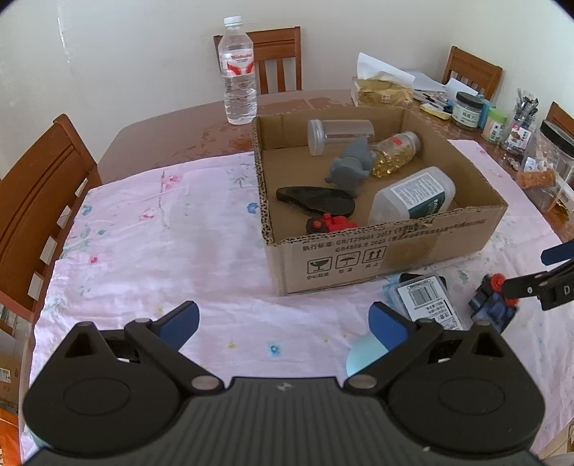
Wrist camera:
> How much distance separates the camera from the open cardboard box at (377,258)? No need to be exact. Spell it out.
Two hundred twenty millimetres
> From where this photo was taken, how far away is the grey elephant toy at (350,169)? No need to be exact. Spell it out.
Two hundred seventy-four millimetres
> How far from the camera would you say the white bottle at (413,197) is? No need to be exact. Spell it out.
Two hundred fourteen millimetres
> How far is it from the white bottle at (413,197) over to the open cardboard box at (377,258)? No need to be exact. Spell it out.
Sixty-three millimetres
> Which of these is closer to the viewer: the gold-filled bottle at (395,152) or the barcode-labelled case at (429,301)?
The barcode-labelled case
